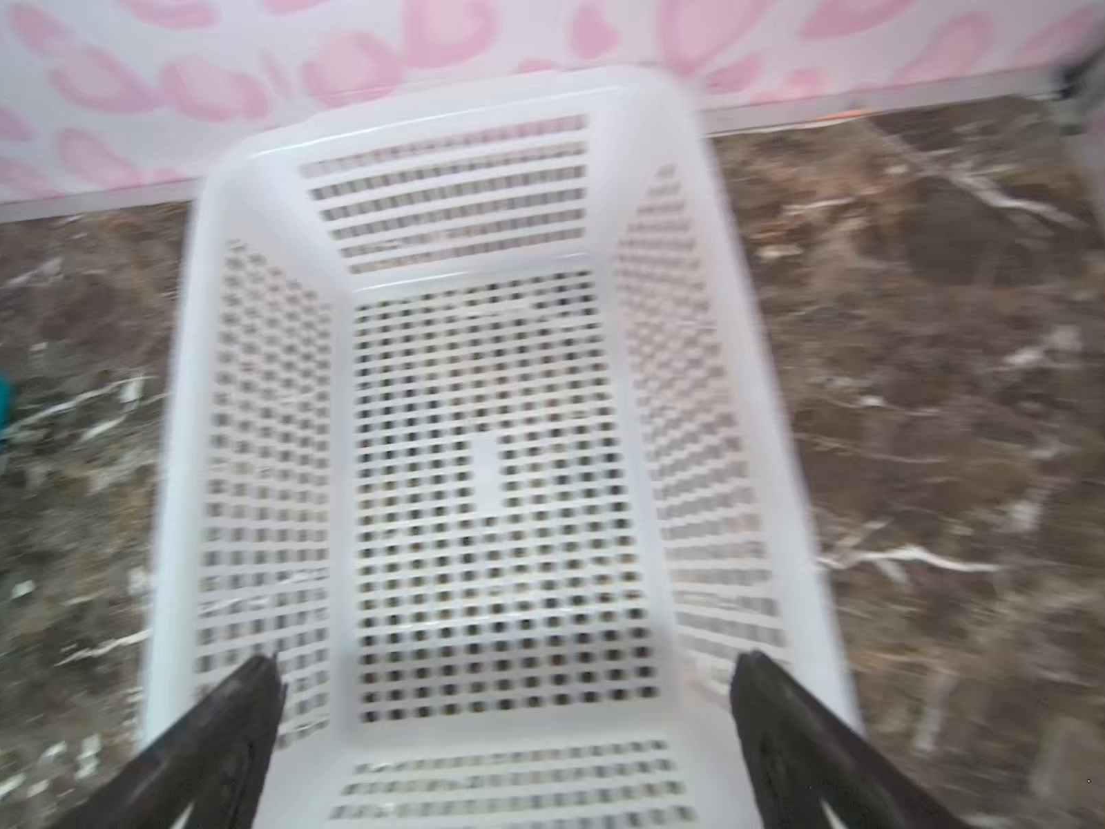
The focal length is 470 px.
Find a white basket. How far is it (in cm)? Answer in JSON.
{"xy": [418, 121], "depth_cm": 25.2}
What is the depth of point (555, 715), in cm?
26.4
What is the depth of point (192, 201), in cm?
38.7
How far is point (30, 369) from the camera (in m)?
0.36
